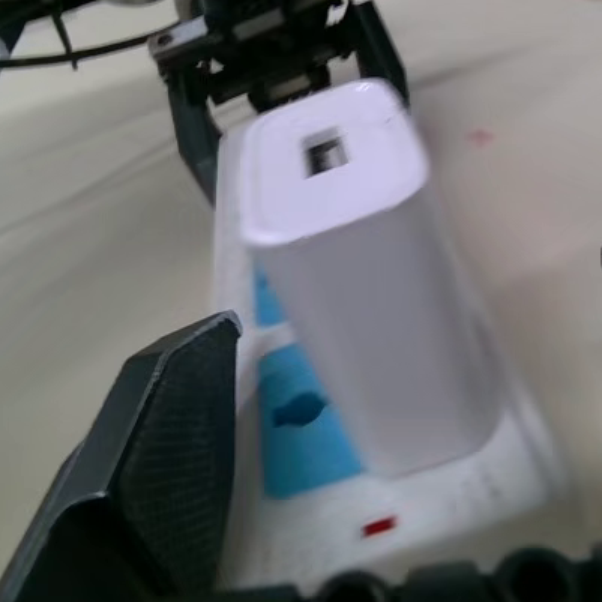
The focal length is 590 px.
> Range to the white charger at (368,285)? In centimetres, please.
approximately 7.5 centimetres
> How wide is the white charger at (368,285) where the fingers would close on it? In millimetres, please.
approximately 23 millimetres
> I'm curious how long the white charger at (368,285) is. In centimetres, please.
approximately 6.5 centimetres
